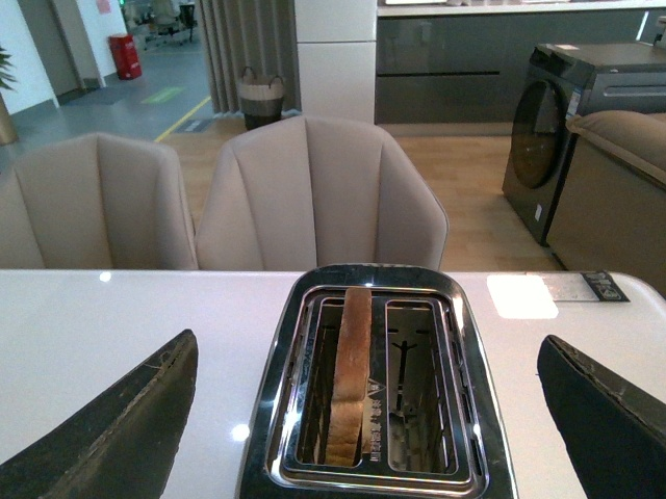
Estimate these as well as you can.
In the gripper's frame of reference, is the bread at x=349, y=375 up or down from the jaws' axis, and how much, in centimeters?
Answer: In the gripper's own frame, the vertical correction needed to align with the bread at x=349, y=375 is 11.1 centimeters down.
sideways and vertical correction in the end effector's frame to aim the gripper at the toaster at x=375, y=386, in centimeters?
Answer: You'd move 1.9 centimeters to the right and 13.9 centimeters down.
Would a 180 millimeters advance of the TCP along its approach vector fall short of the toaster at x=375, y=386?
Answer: no
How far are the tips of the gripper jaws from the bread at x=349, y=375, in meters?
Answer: Something like 0.147 meters.
